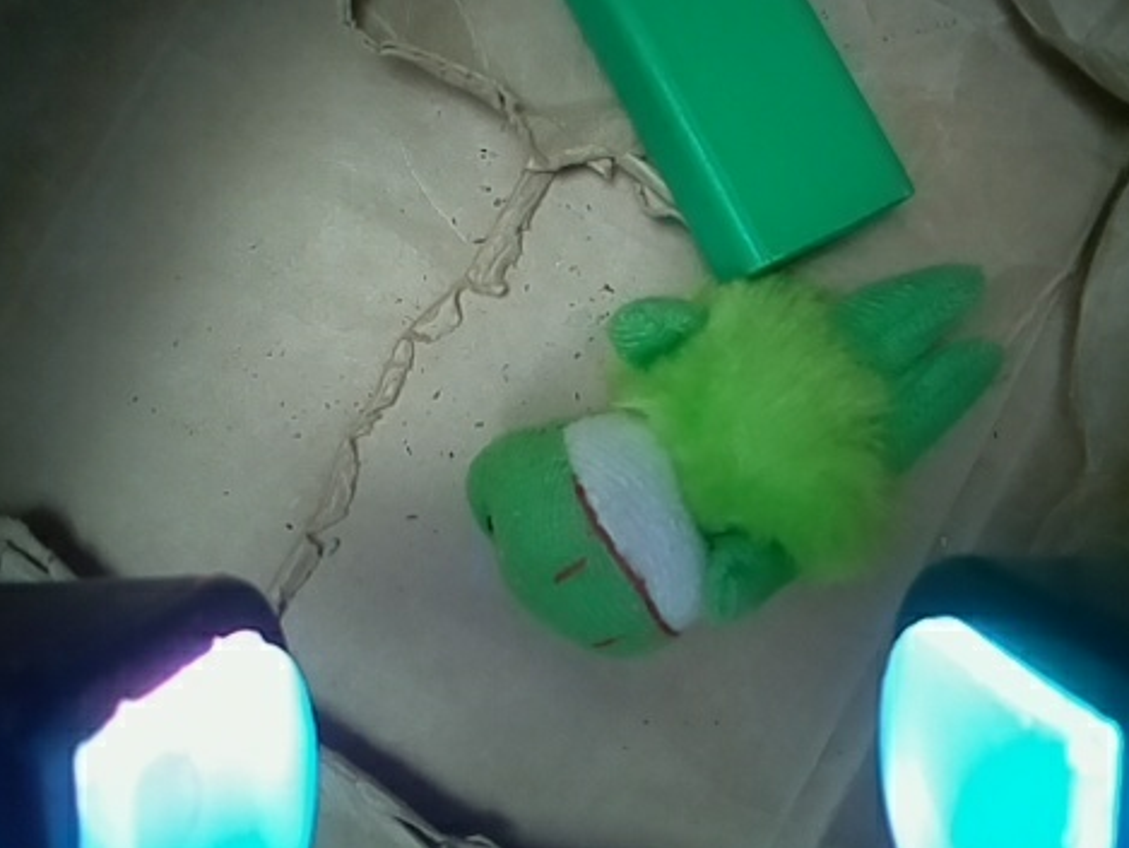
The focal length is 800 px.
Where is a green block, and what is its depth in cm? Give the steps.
Pixel: (754, 119)
Opposite edges: (628, 111), (812, 10)
Size in pixels = sqrt((812 - 628)^2 + (111 - 10)^2) = 210 px
True size: about 2.9 cm
Distance from the camera = focal length * true size / size in pixels = 800 * 2.9 / 210 = 11.0 cm
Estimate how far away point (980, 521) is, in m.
0.129
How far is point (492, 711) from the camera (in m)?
0.127
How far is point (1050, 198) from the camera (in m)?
0.131
